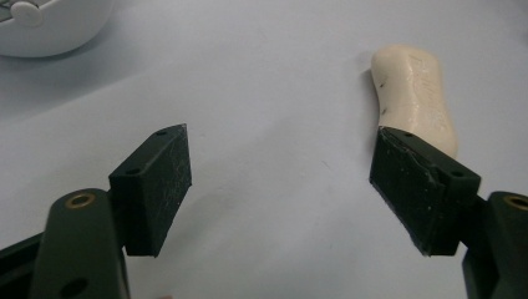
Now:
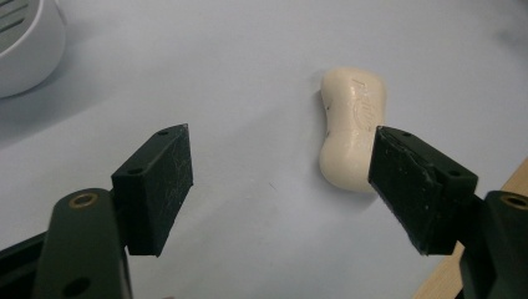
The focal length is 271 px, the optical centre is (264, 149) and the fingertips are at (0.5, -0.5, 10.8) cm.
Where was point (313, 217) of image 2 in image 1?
[370, 197]
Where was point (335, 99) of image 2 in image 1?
[391, 75]
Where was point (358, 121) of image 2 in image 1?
[419, 96]
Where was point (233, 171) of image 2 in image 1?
[284, 147]
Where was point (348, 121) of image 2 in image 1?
[409, 97]
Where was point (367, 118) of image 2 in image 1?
[428, 94]
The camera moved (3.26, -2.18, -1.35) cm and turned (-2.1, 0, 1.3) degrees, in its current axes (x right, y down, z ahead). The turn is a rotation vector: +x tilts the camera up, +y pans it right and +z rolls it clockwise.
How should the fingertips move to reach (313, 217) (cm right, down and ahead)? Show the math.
Match in image 1: (370, 197)
Lens distortion: small
With the camera's turn undone = (370, 197) rotated by (2.1, 0, -1.3) degrees = (370, 184)
Parallax in x = 370 - 313 = 57 px
Pixels from centre = 370 - 264 = 106 px
Depth = (focal length × move right - pixels from centre × move ahead) / parallax = (271 × 3.26 - 106 × (-1.35)) / 57 = (883.46 - (-143.1)) / 57 = 1026.56 / 57 = 18.0 cm
Right of the camera = (x - centre x) × depth / focal length = (313 - 264) × 18.0 / 271 = 3.3 cm
Down from the camera = (y - centre y) × depth / focal length = (217 - 149) × 18.0 / 271 = 4.5 cm
From the fingertips = (right, down, depth) - fingertips = (3.3, 4.5, 18.0) - (0.5, -0.5, 10.8) = (2.8, 5.0, 7.2) cm
Between the fingers? no
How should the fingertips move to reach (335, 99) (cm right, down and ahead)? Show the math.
Match in image 1: (391, 75)
Lens distortion: small
With the camera's turn undone = (391, 75) rotated by (2.1, 0, -1.3) degrees = (391, 61)
Parallax in x = 391 - 335 = 56 px
Pixels from centre = 391 - 264 = 127 px
Depth = (focal length × move right - pixels from centre × move ahead) / parallax = (271 × 3.26 - 127 × (-1.35)) / 56 = (883.46 - (-171.45)) / 56 = 1054.91 / 56 = 18.8 cm
Right of the camera = (x - centre x) × depth / focal length = (335 - 264) × 18.8 / 271 = 4.9 cm
Down from the camera = (y - centre y) × depth / focal length = (99 - 149) × 18.8 / 271 = -3.5 cm
From the fingertips = (right, down, depth) - fingertips = (4.9, -3.5, 18.8) - (0.5, -0.5, 10.8) = (4.4, -3.0, 8.0) cm
Between the fingers? no
